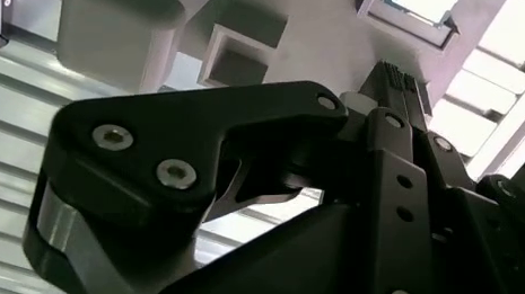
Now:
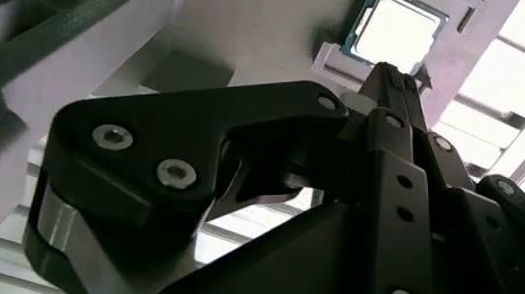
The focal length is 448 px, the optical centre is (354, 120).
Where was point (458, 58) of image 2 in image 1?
[482, 8]
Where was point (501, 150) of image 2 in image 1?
[517, 96]
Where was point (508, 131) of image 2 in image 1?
[524, 77]
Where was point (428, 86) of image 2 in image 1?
[456, 31]
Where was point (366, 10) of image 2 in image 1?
out of view
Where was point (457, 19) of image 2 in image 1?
out of view
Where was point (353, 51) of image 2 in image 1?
out of view
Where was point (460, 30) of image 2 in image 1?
out of view
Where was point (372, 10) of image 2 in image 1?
out of view
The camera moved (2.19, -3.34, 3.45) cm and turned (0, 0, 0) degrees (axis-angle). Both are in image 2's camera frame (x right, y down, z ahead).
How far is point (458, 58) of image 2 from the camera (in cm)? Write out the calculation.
In image 1: (482, 8)
Lens distortion: small
Without the rotation = (482, 8) rotated by (0, 0, 0) degrees = (482, 8)
Disparity in y = 8 − 58 = -50 px
Pixels from centre = 8 − 120 = -112 px
Depth = (focal length × move down − pixels from centre × move ahead) / disparity = (448 × (-3.34) − (-112) × 3.45) / (-50) = (-1496.32 − (-386.4)) / (-50) = -1109.92 / (-50) = 22.2 cm
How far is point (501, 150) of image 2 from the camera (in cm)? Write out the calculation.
In image 1: (517, 96)
Lens distortion: small
Without the rotation = (517, 96) rotated by (0, 0, 0) degrees = (517, 96)
Disparity in y = 96 − 150 = -54 px
Pixels from centre = 96 − 120 = -24 px
Depth = (focal length × move down − pixels from centre × move ahead) / disparity = (448 × (-3.34) − (-24) × 3.45) / (-54) = (-1496.32 − (-82.8)) / (-54) = -1413.52 / (-54) = 26.2 cm
